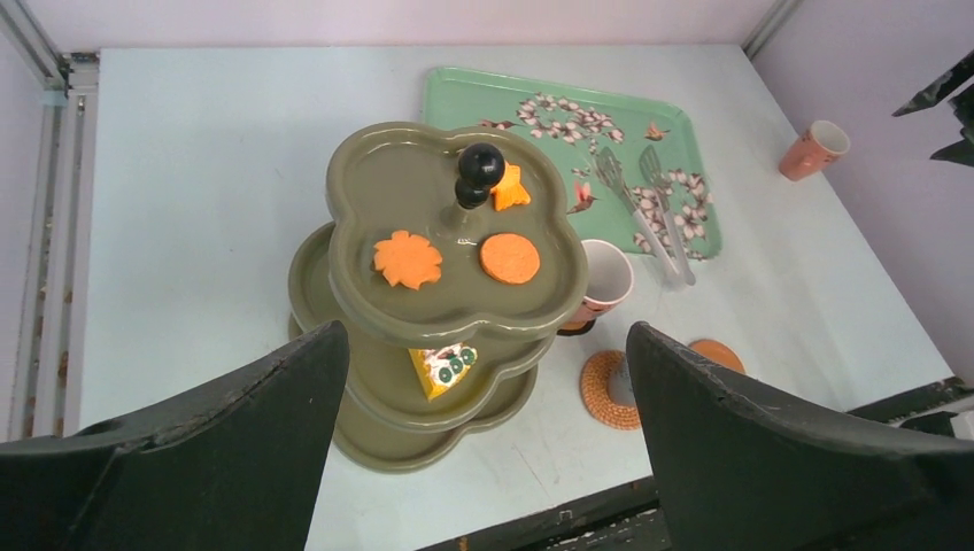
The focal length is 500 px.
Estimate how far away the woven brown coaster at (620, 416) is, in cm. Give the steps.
Actual span ≈ 8.9 cm
Edge pixels: (598, 353), (615, 427)
Span in pixels = √((615 - 598)² + (427 - 353)²) = 76 px
Distance from the camera = focal length · actual span / span in pixels = 500 · 8.9 / 76 = 58.6 cm
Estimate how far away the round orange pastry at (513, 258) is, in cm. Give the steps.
Actual span ≈ 4.3 cm
Edge pixels: (480, 258), (539, 258)
Span in pixels = 539 - 480 = 59 px
Distance from the camera = focal length · actual span / span in pixels = 500 · 4.3 / 59 = 36.4 cm
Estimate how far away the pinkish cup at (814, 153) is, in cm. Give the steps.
Actual span ≈ 5.7 cm
Edge pixels: (799, 139), (825, 164)
Span in pixels = √((825 - 799)² + (164 - 139)²) = 36 px
Distance from the camera = focal length · actual span / span in pixels = 500 · 5.7 / 36 = 79.2 cm
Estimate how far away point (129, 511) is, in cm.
5.9
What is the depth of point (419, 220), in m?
0.35
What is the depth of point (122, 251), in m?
0.55
